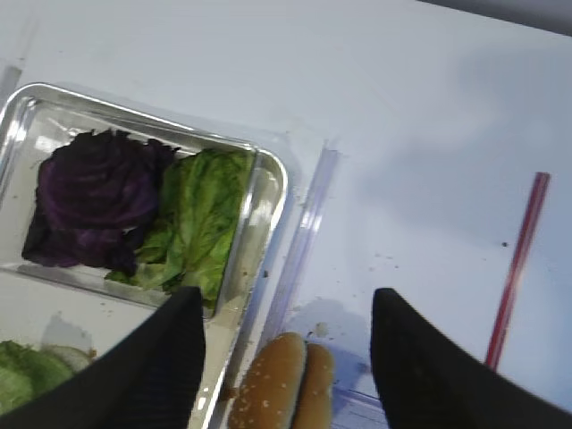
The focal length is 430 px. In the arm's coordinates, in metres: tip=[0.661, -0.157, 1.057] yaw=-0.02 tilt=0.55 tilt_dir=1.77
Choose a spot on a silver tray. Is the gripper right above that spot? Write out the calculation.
Silver tray: pixel (42, 116)
Where the gripper would land: (322, 286)
Offset right in the picture ≈ -0.251 m
Offset up in the picture ≈ 0.149 m
Picture right, in the arm's axes = (cos(yaw), sin(yaw)) = (cos(-0.02), sin(-0.02)) = (1.000, -0.020)
Picture up, in the arm's axes = (-sin(yaw), cos(yaw)) = (0.020, 1.000)
Move = offset right × picture right + offset up × picture up = -0.251 × (1.000, -0.020) + 0.149 × (0.020, 1.000) = (-0.248, 0.154) m
Goal = tip + move = (0.661, -0.157) + (-0.248, 0.154) = (0.413, -0.003) m
Distance to move = √((-0.248)² + 0.154²) = 0.292 m
Lined up (within 0.02 m)? 0.292 ≥ 0.02, so no
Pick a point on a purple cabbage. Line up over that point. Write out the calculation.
Purple cabbage: pixel (100, 180)
Where the gripper would land: (322, 286)
Offset right in the picture ≈ -0.163 m
Offset up in the picture ≈ 0.079 m
Picture right, in the arm's axes = (cos(yaw), sin(yaw)) = (cos(-0.02), sin(-0.02)) = (1.000, -0.020)
Picture up, in the arm's axes = (-sin(yaw), cos(yaw)) = (0.020, 1.000)
Move = offset right × picture right + offset up × picture up = -0.163 × (1.000, -0.020) + 0.079 × (0.020, 1.000) = (-0.161, 0.082) m
Goal = tip + move = (0.661, -0.157) + (-0.161, 0.082) = (0.500, -0.075) m
Distance to move = √((-0.161)² + 0.082²) = 0.181 m
Already lined up (within 0.02 m)? 0.181 ≥ 0.02, so no
